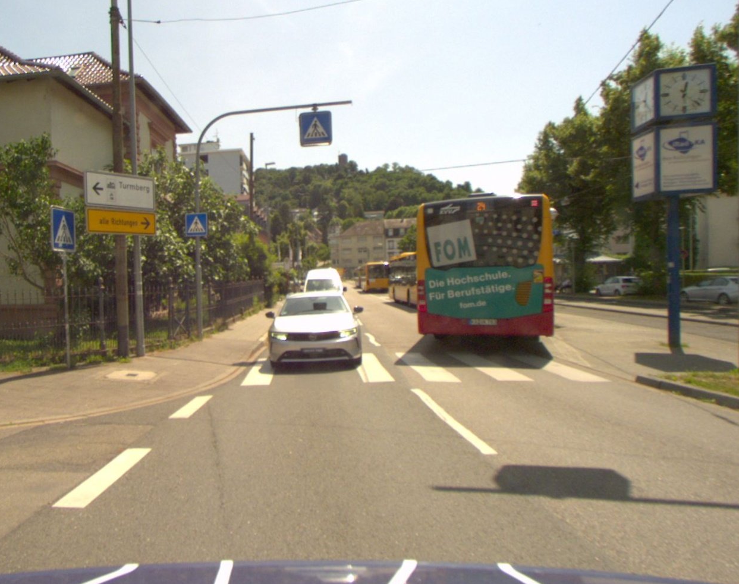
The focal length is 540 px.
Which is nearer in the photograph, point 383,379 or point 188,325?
point 383,379

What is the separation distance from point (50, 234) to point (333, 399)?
22.1 feet

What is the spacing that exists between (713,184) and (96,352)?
12.5m

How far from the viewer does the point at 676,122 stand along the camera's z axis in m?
12.2

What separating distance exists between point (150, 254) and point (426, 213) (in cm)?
788

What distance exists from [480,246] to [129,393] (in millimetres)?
7262

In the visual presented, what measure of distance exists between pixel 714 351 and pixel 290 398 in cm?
990

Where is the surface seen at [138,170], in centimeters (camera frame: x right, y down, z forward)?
(-756, -400, 1646)

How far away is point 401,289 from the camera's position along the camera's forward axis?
3290 centimetres

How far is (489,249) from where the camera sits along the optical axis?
37.7ft

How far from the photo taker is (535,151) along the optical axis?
45.4m

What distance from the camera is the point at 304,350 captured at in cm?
1032

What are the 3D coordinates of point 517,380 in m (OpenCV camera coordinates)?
(2.23, 1.44, 9.79)

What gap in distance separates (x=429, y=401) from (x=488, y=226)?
4666 millimetres

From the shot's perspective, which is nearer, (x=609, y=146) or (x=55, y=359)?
(x=55, y=359)

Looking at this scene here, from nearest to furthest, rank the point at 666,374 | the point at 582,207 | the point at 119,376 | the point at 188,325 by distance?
the point at 119,376
the point at 666,374
the point at 188,325
the point at 582,207

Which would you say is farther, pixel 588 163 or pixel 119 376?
pixel 588 163

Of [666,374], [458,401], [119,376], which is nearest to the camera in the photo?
[458,401]

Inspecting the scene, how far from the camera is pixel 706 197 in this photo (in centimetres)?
1224

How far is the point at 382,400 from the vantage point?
8059mm

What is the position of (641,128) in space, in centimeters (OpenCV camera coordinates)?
(527, -337, 1300)

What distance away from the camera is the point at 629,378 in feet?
32.4

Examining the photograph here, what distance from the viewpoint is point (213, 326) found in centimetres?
1593
